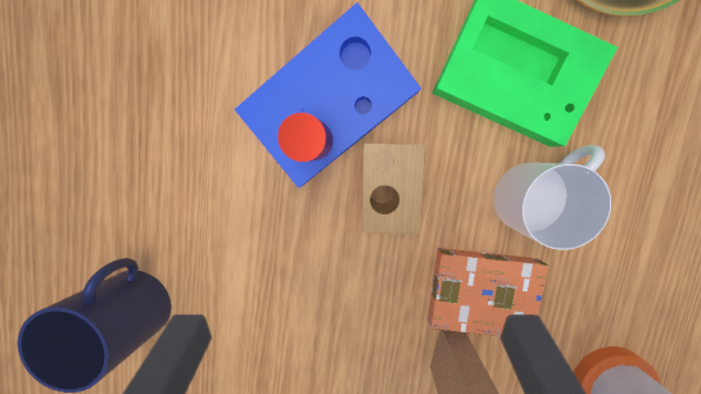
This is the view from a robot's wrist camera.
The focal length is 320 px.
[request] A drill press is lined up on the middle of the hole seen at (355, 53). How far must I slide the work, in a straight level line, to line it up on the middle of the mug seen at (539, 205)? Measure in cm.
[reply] 24.2 cm.
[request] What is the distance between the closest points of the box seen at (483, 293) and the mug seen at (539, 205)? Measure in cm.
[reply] 2.9 cm.
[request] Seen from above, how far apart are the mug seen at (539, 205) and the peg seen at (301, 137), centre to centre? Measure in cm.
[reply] 24.4 cm.
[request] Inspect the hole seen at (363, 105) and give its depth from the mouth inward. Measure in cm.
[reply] 1.8 cm.
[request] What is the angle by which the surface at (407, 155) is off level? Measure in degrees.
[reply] 0°.
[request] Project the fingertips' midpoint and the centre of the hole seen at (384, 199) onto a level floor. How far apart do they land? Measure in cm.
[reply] 2.0 cm.
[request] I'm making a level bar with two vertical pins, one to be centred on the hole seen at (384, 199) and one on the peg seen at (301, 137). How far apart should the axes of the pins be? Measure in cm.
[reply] 9.1 cm.
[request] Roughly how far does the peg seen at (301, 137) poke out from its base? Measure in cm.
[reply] 5.8 cm.
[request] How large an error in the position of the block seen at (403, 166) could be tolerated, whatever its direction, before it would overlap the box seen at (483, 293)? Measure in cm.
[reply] 4.5 cm.
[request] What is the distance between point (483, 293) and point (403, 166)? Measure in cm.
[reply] 17.4 cm.
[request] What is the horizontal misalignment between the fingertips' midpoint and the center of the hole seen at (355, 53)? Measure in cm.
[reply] 15.0 cm.
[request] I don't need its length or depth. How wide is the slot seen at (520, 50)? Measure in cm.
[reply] 3.3 cm.
